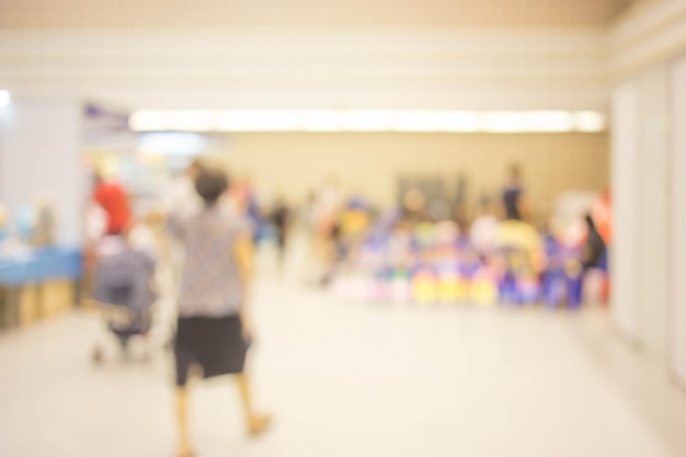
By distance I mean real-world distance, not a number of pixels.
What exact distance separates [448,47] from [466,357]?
2.66 meters

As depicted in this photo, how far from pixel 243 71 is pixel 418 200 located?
4453 millimetres

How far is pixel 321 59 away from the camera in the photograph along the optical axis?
5.29m

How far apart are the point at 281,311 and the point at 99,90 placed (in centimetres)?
368

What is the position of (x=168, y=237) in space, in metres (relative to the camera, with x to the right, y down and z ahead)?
(-1.03, 0.05, 3.71)

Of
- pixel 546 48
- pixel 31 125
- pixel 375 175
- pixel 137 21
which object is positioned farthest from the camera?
pixel 375 175

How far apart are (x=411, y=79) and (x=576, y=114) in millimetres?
9549

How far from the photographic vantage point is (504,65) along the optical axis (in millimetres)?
5242

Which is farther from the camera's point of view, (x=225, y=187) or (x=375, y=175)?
(x=375, y=175)

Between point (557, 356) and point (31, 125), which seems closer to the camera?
point (557, 356)

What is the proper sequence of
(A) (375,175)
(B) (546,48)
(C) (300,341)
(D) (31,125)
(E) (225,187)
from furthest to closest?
(A) (375,175) → (D) (31,125) → (C) (300,341) → (B) (546,48) → (E) (225,187)

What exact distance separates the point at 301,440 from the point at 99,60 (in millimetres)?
2986

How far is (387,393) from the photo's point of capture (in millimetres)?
4516

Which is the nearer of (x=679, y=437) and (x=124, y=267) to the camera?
(x=679, y=437)

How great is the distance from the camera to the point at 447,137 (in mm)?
15117

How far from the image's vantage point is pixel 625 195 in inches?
242

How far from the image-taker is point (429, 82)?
5539mm

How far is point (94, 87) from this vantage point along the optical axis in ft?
15.1

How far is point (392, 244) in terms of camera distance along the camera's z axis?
27.5 feet

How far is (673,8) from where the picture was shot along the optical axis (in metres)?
4.44

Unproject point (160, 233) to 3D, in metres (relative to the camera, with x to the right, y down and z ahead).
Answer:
(-1.18, 0.04, 4.05)

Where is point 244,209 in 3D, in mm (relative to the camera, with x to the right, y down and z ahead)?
(-1539, -292, 9844)

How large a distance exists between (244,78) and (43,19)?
1850 millimetres
